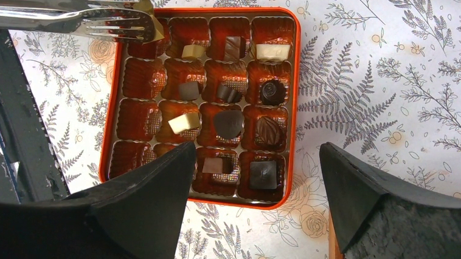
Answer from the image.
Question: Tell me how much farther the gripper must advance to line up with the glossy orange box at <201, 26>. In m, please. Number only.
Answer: 0.167

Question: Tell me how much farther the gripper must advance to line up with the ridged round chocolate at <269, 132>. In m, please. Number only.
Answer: 0.080

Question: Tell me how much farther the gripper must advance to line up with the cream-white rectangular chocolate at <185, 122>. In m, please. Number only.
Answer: 0.085

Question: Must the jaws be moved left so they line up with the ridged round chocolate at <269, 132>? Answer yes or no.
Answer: No

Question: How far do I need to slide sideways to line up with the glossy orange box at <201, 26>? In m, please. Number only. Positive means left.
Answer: +0.059

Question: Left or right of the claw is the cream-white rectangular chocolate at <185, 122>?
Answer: left

